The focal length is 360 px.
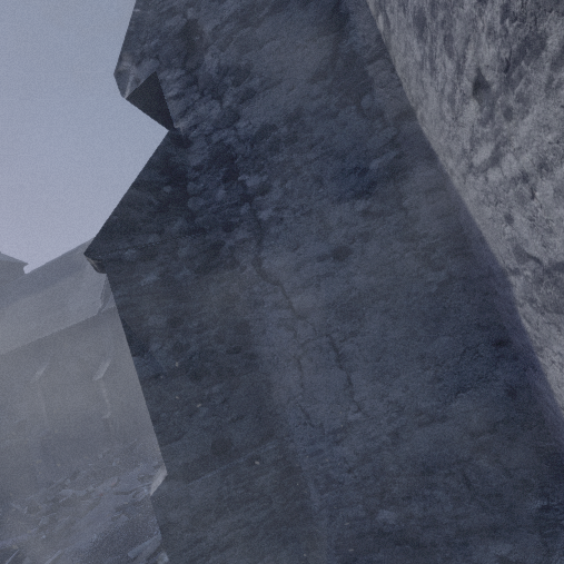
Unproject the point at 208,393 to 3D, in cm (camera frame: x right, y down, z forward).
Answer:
(-79, 119, 370)

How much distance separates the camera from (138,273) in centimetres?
376

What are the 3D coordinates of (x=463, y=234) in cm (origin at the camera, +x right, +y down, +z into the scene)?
(164, -43, 339)

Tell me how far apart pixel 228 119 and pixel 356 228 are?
1.94 m

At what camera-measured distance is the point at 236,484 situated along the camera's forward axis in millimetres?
3548

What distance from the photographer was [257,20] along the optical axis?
4055 millimetres

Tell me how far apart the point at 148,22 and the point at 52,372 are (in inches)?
783

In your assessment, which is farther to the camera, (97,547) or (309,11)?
(97,547)

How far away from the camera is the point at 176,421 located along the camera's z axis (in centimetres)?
351

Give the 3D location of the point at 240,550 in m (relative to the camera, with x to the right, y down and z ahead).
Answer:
(-0.42, 2.67, 3.42)

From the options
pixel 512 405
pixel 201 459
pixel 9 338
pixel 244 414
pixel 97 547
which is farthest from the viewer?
pixel 9 338

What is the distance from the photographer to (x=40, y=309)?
69.3ft

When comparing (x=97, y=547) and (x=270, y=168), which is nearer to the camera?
(x=270, y=168)

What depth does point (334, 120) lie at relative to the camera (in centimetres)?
378

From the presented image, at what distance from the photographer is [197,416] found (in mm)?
3598

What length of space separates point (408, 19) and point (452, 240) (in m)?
1.79

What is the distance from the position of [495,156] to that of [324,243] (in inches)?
71.7

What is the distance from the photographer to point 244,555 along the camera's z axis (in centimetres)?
342

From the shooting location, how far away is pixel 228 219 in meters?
4.06

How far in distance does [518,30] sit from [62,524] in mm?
12953

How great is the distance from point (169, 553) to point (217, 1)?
5891 mm

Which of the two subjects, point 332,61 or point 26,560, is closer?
point 332,61

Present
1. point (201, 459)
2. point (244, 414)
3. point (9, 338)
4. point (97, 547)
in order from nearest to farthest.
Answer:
point (201, 459) → point (244, 414) → point (97, 547) → point (9, 338)
